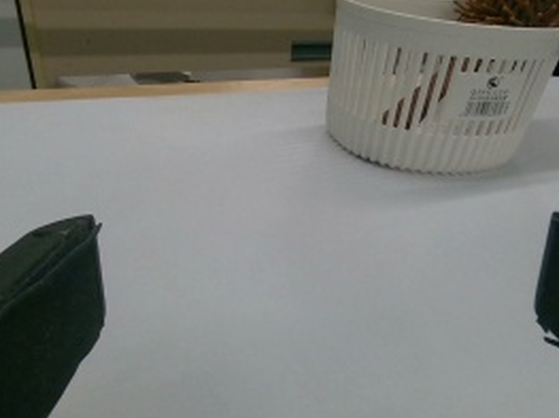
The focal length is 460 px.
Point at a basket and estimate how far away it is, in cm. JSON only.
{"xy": [441, 79], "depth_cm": 27.7}
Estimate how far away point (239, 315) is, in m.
0.195
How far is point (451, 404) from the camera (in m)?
0.166
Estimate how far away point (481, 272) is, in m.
0.232
